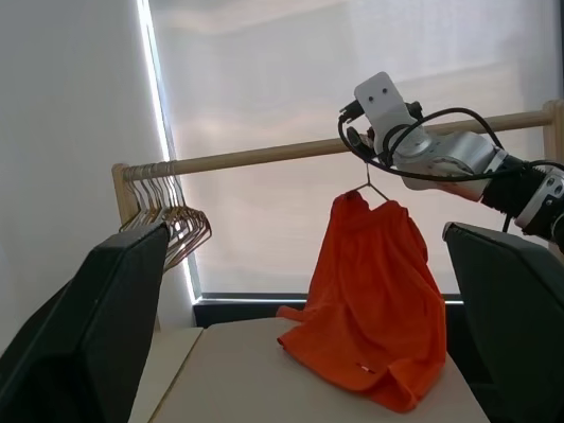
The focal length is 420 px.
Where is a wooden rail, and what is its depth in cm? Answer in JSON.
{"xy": [278, 153], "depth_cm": 75.1}
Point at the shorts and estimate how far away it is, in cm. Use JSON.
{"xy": [371, 289], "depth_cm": 65.7}
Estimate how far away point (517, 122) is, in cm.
63.0
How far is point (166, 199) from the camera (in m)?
0.831
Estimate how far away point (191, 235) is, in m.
0.859
